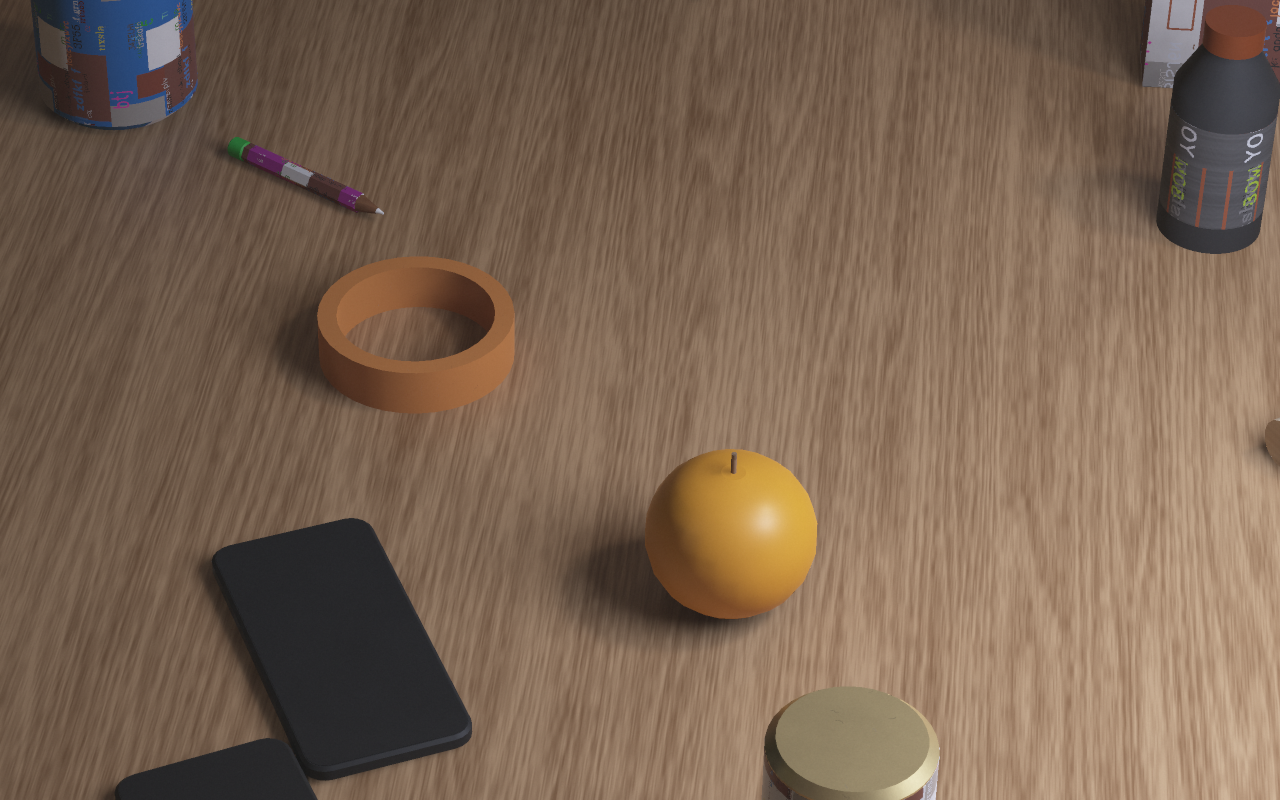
Compared with the pencil @ <301, 176>, is the phone @ <340, 649> closer to the camera?
[A] Yes [B] No
=> A
how far is the phone @ <340, 649> from the pencil @ <301, 176> in real life
[A] 21cm [B] 106cm [C] 62cm [D] 36cm
=> D
What's the length of the vector from the bottle @ <1220, 137> to the surface at <370, 539>?
[A] 26cm [B] 48cm [C] 14cm [D] 8cm
=> B
